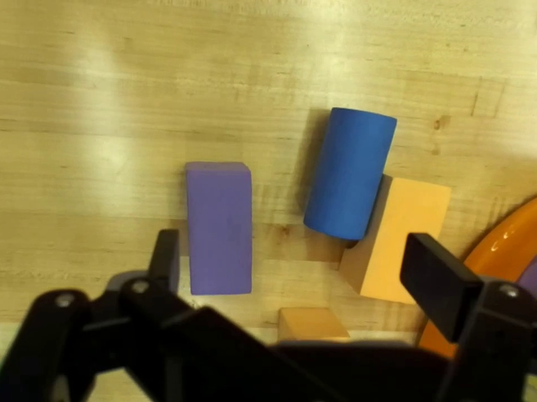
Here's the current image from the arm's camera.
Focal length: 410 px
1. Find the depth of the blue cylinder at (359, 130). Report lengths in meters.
Roughly 0.232 meters
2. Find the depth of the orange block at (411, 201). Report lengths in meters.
Roughly 0.241 meters
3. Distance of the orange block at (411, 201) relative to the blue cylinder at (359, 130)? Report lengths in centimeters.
Roughly 5.4 centimeters
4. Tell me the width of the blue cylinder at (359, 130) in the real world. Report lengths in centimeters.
Roughly 3.7 centimeters
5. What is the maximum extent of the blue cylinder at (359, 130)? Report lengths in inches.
Roughly 2.9 inches
